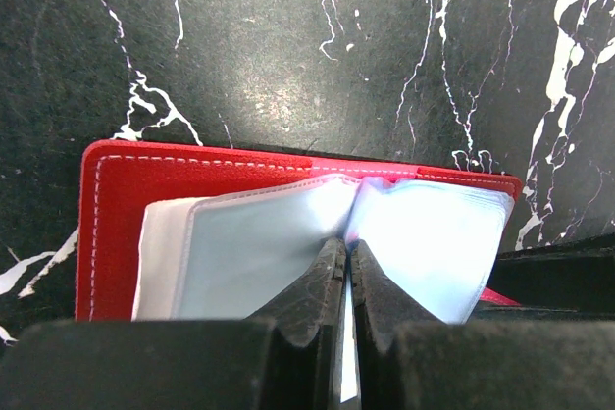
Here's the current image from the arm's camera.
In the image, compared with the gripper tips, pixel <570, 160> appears higher.
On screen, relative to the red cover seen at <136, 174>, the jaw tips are lower.
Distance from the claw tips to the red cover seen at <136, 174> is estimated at 7.1 centimeters.
